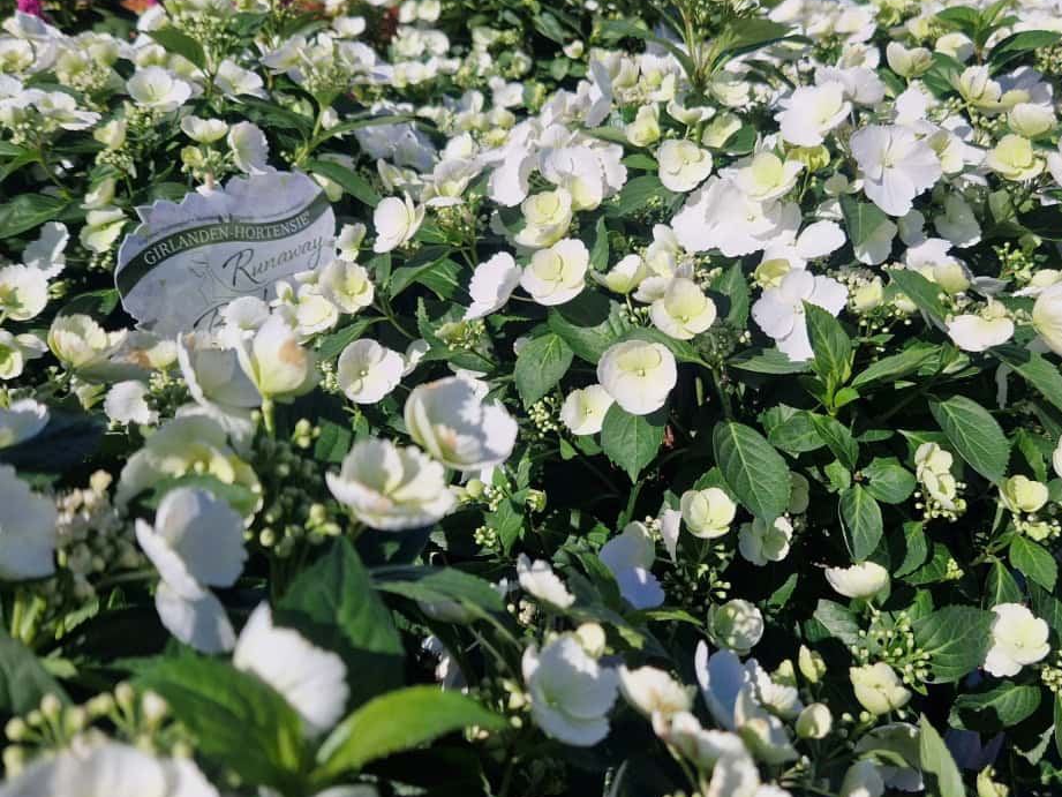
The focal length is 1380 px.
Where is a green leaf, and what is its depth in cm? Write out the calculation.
Pixel: (398, 727)
Edge pixels: (317, 756), (479, 704)
Size in pixels = sqrt((479 - 317)**2 + (756 - 704)**2) = 170 px
Physical size ~ 5.2 cm
Distance from the camera = focal length * physical size / size in pixels = 1380 * 5.2 / 170 = 42.2 cm
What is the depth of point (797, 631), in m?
0.759
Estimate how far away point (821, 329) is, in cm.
71.7
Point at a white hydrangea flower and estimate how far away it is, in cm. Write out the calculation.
Pixel: (294, 670)
Edge pixels: (246, 623), (340, 715)
Size in pixels = sqrt((340 - 246)**2 + (715 - 623)**2) = 132 px
Physical size ~ 4.1 cm
Distance from the camera = focal length * physical size / size in pixels = 1380 * 4.1 / 132 = 42.9 cm
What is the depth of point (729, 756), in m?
0.475
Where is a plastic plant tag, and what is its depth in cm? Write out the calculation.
Pixel: (221, 248)
Edge pixels: (119, 295), (328, 201)
Size in pixels = sqrt((328 - 119)**2 + (295 - 201)**2) = 229 px
Physical size ~ 13.5 cm
Distance from the camera = focal length * physical size / size in pixels = 1380 * 13.5 / 229 = 81.4 cm
